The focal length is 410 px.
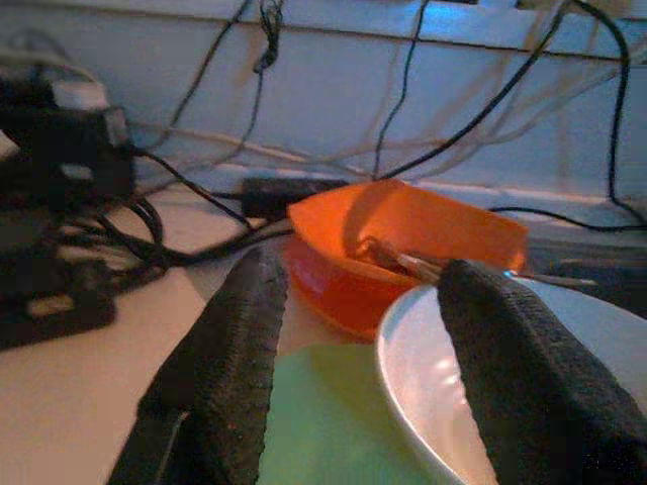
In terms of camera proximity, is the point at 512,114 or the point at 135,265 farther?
the point at 512,114

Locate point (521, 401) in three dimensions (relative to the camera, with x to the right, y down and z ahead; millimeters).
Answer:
(32, 24, 65)

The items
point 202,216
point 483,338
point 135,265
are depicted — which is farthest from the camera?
point 202,216

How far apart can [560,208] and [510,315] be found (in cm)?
52.8

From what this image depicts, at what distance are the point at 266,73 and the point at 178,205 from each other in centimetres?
18.4

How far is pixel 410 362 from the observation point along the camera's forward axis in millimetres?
211

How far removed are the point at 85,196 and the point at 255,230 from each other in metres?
0.183

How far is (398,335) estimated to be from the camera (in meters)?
0.211

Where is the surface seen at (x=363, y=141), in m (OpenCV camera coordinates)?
(0.049, -0.132, 0.495)

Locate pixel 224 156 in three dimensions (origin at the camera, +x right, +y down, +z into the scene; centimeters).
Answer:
(-12.3, -11.7, 50.7)

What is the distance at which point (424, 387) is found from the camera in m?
0.217

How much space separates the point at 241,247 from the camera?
39.7cm

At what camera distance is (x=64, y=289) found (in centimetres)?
28.5

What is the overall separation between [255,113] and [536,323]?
47.0cm

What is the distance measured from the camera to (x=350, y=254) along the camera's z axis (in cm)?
38.3

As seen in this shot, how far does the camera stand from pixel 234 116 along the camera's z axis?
0.491m

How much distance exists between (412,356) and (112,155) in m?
0.394

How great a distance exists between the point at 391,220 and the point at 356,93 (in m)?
0.165

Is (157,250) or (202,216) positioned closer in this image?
(157,250)

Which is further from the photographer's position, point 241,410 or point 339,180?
point 339,180

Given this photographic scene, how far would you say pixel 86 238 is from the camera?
0.366 m

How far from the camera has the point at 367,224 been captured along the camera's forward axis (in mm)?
404

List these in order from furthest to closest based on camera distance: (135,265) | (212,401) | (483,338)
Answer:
(135,265), (483,338), (212,401)
